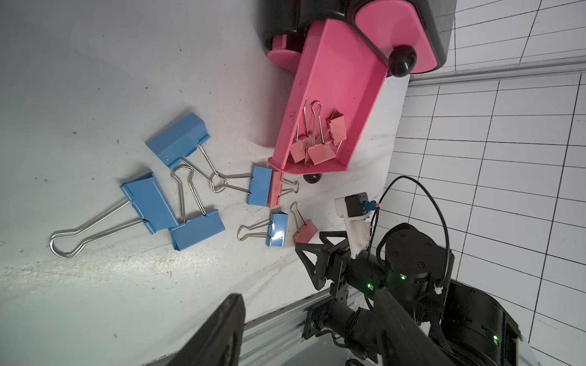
Prompt: Suppose a calibration error shifted a marker from the salmon-pink clip located at (306,231) to the small blue clip located at (174,144). In which direction is the shift, right or left?
Response: left

Prompt: Listing them left to right as the camera sees them, which should I name first, the black knob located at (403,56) or the small blue clip located at (174,144)?
Response: the small blue clip

Prompt: If the camera fired its flash, would the salmon-pink clip located at (306,231) catch more of that light than the black knob?
Response: no

Prompt: Which side edge, left or right, would the black knob leave the frame through if it took the shortest horizontal path out?
Response: right

Prompt: Does the salmon-pink clip located at (306,231) fail to be nearer the camera than the black knob?
Response: yes

Prompt: If you cropped rows off the bottom of the photo one at a time, which of the black knob or the salmon-pink clip located at (306,231) would disappear first?
Response: the salmon-pink clip

